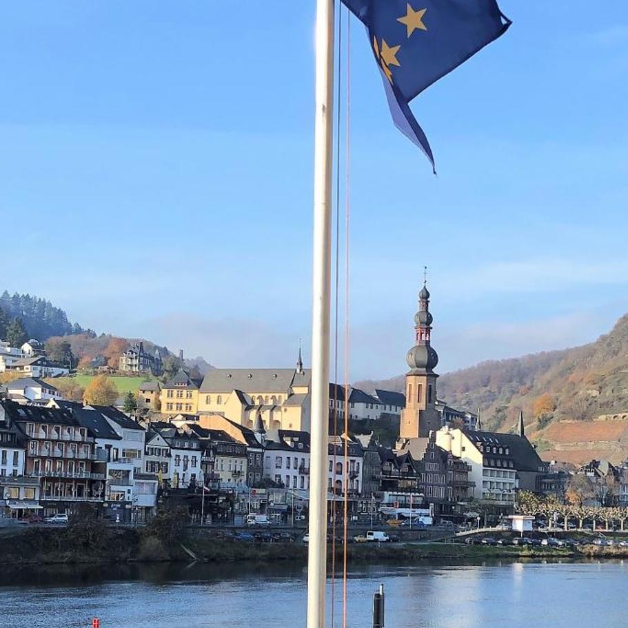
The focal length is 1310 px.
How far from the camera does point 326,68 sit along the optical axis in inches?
159

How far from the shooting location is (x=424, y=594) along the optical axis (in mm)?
68077

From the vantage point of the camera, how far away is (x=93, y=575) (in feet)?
240

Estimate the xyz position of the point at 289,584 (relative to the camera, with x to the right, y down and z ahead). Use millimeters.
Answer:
(-1328, 14792, 70560)

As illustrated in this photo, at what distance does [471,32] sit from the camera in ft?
14.0

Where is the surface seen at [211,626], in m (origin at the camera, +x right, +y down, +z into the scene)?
(-3.91, 11.86, 49.02)

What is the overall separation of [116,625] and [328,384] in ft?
155

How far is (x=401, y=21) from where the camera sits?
4194 millimetres

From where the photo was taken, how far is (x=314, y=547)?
3591 mm

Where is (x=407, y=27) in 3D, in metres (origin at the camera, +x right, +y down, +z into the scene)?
(0.30, -0.89, 4.20)

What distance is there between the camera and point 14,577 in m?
70.6

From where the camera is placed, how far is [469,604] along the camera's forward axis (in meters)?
63.1

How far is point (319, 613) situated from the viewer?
11.5 ft
